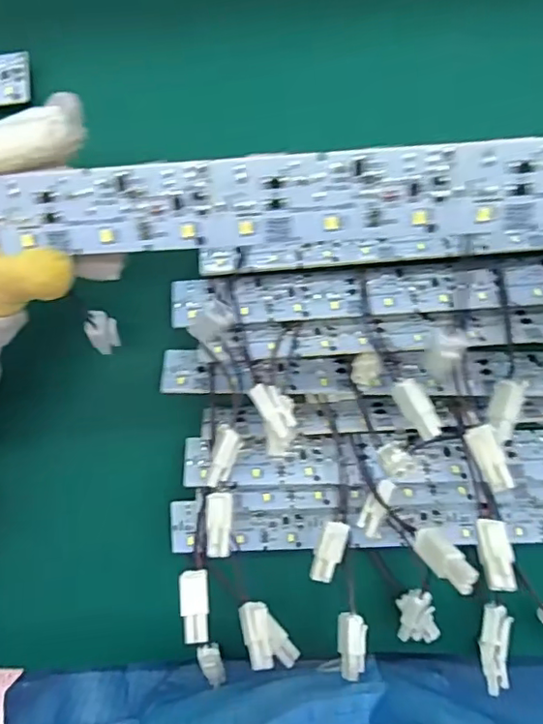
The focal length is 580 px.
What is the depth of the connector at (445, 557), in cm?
20.6
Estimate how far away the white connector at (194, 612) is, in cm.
23.0
